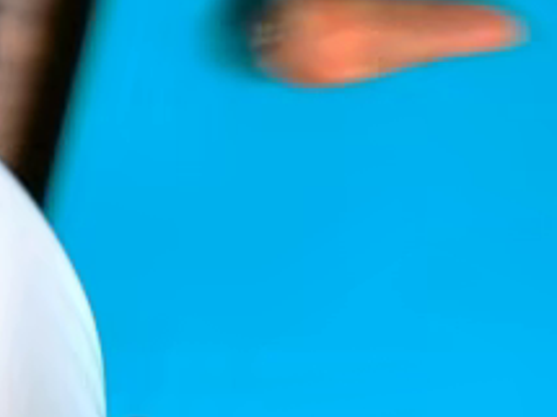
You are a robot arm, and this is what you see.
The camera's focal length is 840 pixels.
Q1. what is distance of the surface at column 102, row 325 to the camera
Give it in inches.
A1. ~8.9 in

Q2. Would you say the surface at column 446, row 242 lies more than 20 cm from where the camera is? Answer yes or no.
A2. yes

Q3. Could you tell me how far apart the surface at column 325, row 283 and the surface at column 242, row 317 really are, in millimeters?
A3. ~35 mm

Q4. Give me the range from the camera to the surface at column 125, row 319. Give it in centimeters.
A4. ~23.1 cm

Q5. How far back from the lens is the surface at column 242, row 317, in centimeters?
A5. ~26.3 cm

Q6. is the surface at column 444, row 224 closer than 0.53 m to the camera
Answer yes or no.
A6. yes

